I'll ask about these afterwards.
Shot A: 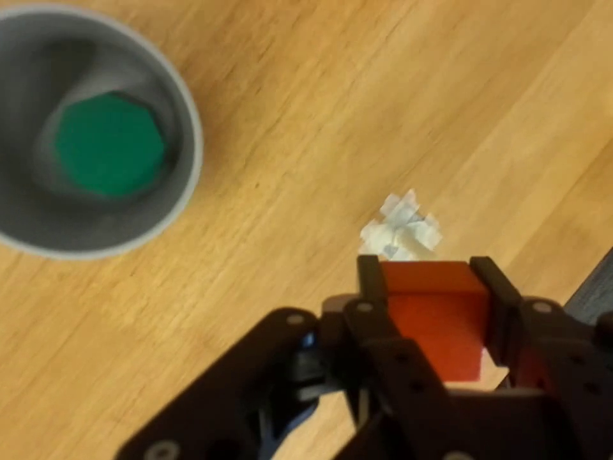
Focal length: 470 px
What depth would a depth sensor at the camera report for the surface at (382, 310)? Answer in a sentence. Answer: It's 4.9 in away.
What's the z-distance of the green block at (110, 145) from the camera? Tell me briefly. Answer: 7.3 in from the camera.
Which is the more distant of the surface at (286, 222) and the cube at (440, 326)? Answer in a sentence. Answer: The surface at (286, 222) is the more distant one.
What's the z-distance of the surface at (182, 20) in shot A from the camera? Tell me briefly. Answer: 8.6 in.
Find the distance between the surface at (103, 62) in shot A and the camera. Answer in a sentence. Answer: I'd say 8.4 in.
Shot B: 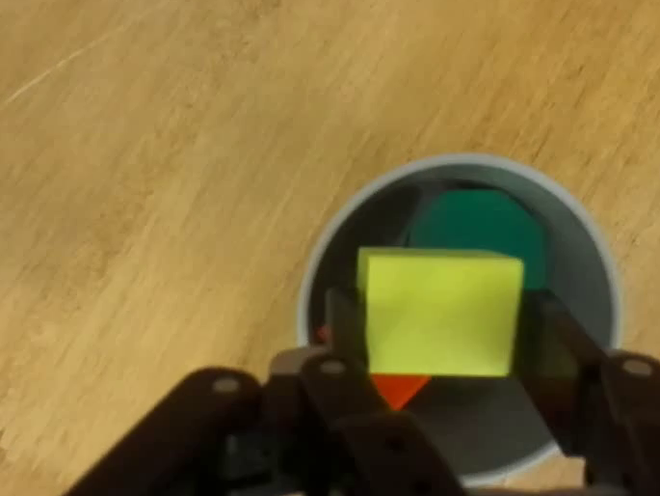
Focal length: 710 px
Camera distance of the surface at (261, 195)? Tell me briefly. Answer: Maybe 9.3 in.
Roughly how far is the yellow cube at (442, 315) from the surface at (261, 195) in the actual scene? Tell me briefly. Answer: Around 3.7 in.
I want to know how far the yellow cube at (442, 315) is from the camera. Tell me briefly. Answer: Maybe 6.4 in.
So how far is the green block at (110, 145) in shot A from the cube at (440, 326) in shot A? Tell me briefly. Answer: Around 5.5 in, point to point.
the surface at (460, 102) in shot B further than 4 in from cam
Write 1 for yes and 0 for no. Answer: 1
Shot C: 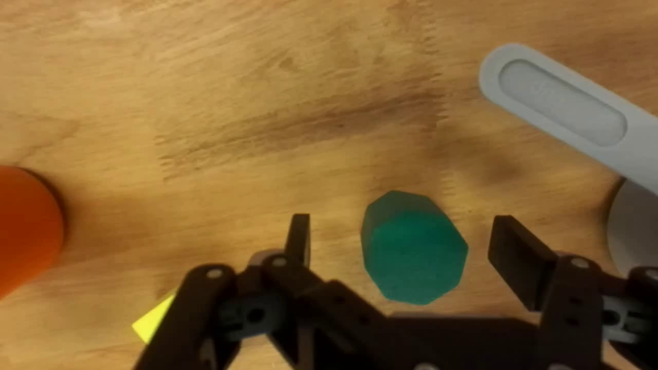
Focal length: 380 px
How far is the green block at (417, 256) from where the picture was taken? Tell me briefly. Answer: Somewhere near 5.4 in.
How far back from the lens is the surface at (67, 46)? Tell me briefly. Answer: Close to 6.8 in.
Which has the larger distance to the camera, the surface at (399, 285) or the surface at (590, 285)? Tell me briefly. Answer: The surface at (399, 285), by depth.
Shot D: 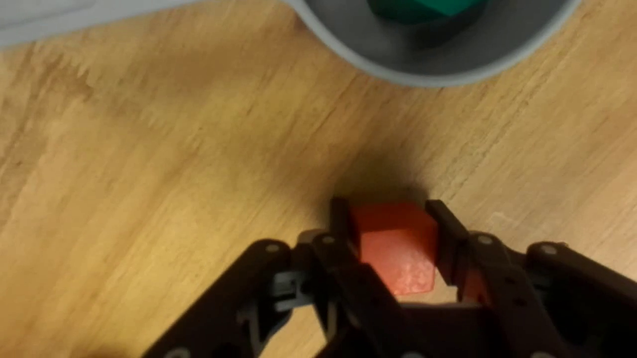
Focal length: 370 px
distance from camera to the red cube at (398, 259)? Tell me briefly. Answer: Roughly 5.7 in.
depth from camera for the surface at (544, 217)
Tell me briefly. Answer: Close to 7.2 in.
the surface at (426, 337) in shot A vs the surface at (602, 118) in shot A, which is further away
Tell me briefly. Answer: the surface at (602, 118) in shot A
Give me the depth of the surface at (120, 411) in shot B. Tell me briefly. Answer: About 9.2 in.
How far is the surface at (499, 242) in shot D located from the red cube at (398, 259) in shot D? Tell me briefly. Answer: 1.5 in or so.
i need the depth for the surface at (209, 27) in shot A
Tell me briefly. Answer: Estimated at 8.8 in.
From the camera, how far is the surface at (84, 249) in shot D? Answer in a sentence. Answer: It's about 6.3 in away.
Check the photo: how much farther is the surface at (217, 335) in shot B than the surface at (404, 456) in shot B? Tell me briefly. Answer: Just about 5.6 in.
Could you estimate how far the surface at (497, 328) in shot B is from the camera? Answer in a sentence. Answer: It's about 6.4 in away.
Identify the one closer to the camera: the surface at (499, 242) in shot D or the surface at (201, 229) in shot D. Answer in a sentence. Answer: It's the surface at (499, 242) in shot D.
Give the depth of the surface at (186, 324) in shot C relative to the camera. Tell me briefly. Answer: Looks like 3.5 in.
